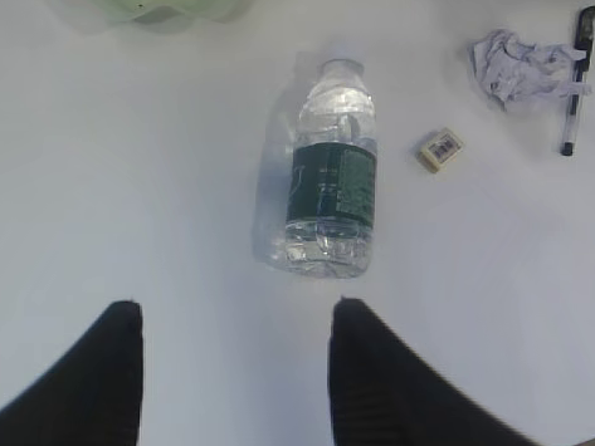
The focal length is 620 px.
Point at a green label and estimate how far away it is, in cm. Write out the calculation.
Position in the image: (332, 174)
Endpoints: (292, 180), (374, 186)
Apparent span = √((374 − 292)² + (186 − 180)²) = 82 px
Physical span ≈ 5.5 cm
Depth = focal length × physical span ÷ apparent span = 620 × 5.5 ÷ 82 = 41.6 cm
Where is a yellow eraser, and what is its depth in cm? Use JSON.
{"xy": [444, 146], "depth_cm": 47.9}
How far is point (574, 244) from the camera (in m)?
0.474
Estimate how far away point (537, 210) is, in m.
0.480
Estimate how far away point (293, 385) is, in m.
0.422
